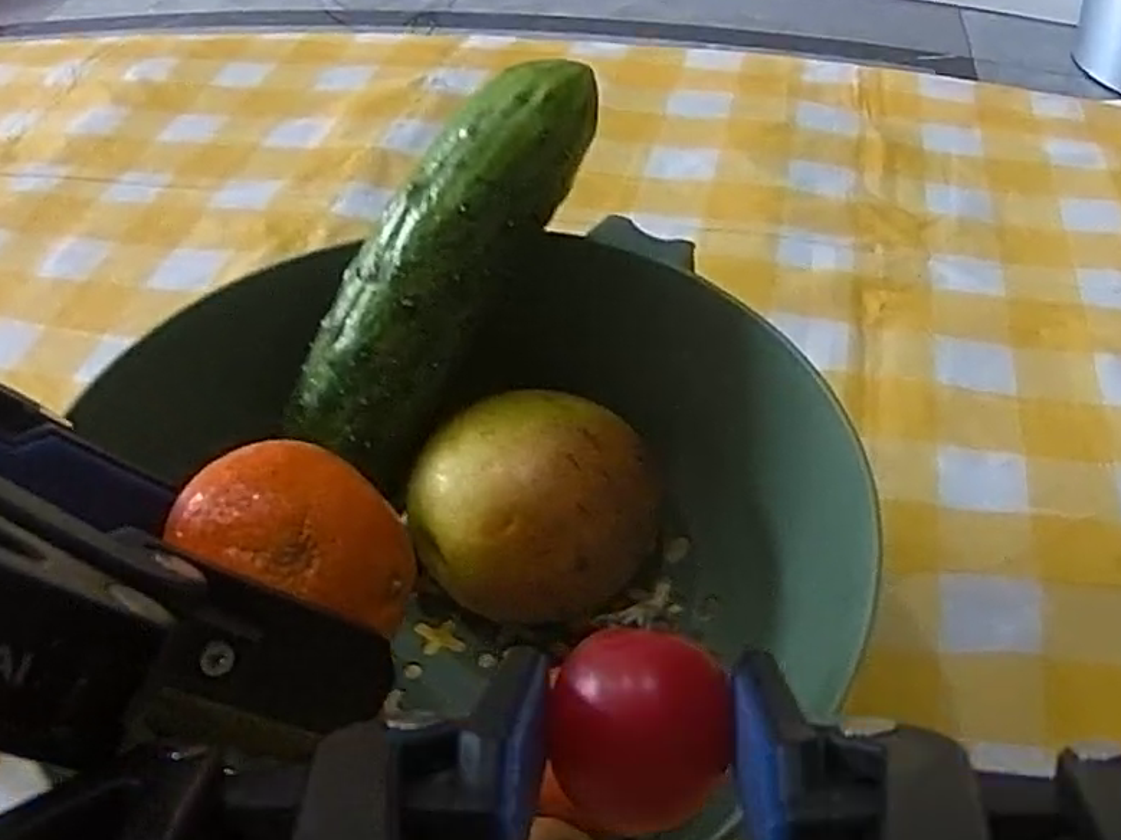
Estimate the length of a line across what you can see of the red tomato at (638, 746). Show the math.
True span ≈ 2.8 cm
Opposite edges: (638, 627), (638, 834)
Span in pixels = 834 − 627 = 207 px
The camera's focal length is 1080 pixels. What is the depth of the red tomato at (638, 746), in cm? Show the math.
Distance from the camera = focal length × true span / span in pixels = 1080 × 2.8 / 207 = 14.6 cm
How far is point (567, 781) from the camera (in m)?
0.140
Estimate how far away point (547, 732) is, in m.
0.140
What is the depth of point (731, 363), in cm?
27.4
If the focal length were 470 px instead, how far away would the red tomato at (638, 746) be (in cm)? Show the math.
Distance from the camera = focal length × true span / span in pixels = 470 × 2.8 / 207 = 6.4 cm
